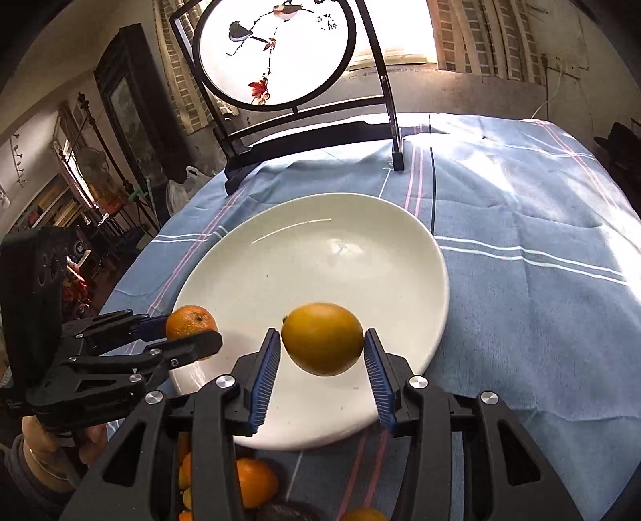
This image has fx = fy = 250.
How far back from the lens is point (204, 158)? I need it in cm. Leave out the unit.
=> 135.6
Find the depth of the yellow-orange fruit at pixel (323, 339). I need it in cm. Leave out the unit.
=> 11.0
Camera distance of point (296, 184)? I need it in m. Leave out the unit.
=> 0.398
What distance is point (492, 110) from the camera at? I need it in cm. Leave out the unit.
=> 68.6
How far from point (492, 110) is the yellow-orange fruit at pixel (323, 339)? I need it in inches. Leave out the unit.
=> 46.0
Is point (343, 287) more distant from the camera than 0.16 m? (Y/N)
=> Y
